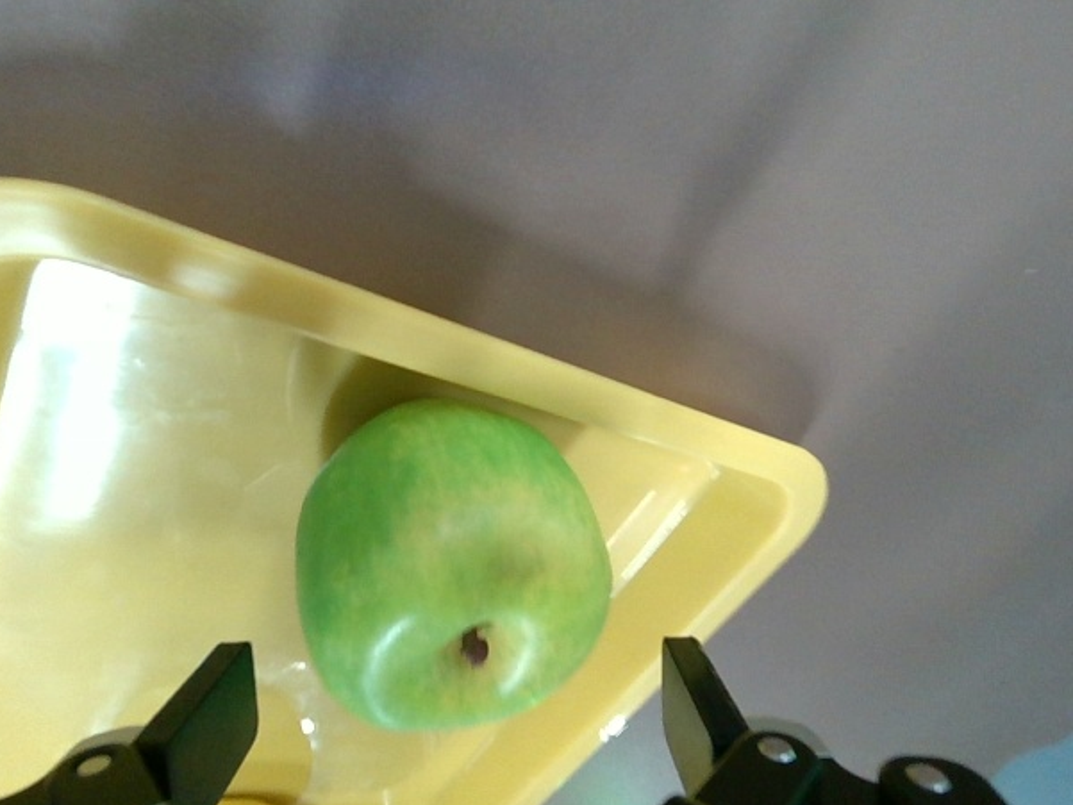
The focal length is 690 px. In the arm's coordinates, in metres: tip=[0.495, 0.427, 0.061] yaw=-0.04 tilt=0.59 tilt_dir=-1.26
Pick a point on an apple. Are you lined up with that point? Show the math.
Apple: at (456, 580)
Where the gripper would land: (460, 652)
Gap right in the image ≈ 0.001 m
Gap up in the image ≈ 0.023 m
Image right, in the arm's axes = (cos(yaw), sin(yaw)) = (cos(-0.04), sin(-0.04)) = (0.999, -0.040)
Image up, in the arm's axes = (-sin(yaw), cos(yaw)) = (0.040, 0.999)
Move = gap right × image right + gap up × image up = 0.001 × (0.999, -0.040) + 0.023 × (0.040, 0.999) = (0.002, 0.023) m
Target = tip + move = (0.495, 0.427) + (0.002, 0.023) = (0.497, 0.450) m
Distance to move = √(0.002² + 0.023²) = 0.023 m
Lined up (within 0.02 m)? 0.023 ≥ 0.02, so no
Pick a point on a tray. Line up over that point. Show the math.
Tray: at (147, 381)
Where the gripper would land: (460, 652)
Gap right in the image ≈ -0.065 m
Gap up in the image ≈ 0.047 m
Image right, in the arm's axes = (cos(yaw), sin(yaw)) = (cos(-0.04), sin(-0.04)) = (0.999, -0.040)
Image up, in the arm's axes = (-sin(yaw), cos(yaw)) = (0.040, 0.999)
Move = gap right × image right + gap up × image up = -0.065 × (0.999, -0.040) + 0.047 × (0.040, 0.999) = (-0.063, 0.050) m
Target = tip + move = (0.495, 0.427) + (-0.063, 0.050) = (0.432, 0.477) m
Distance to move = √((-0.063)² + 0.050²) = 0.080 m
Already lined up (within 0.02 m)? 0.080 ≥ 0.02, so no
